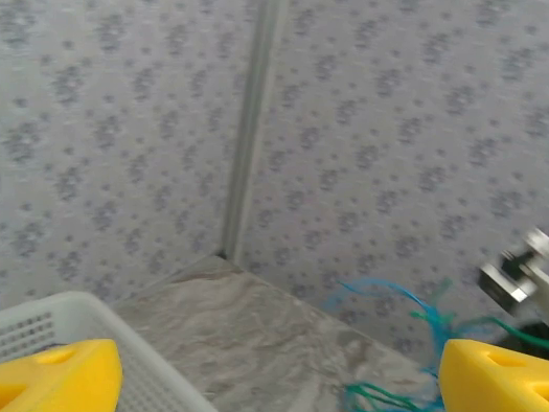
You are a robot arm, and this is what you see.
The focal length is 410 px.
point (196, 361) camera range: 60.4 centimetres
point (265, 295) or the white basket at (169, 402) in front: the white basket at (169, 402)
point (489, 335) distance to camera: 68.0 centimetres
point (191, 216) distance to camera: 80.2 centimetres
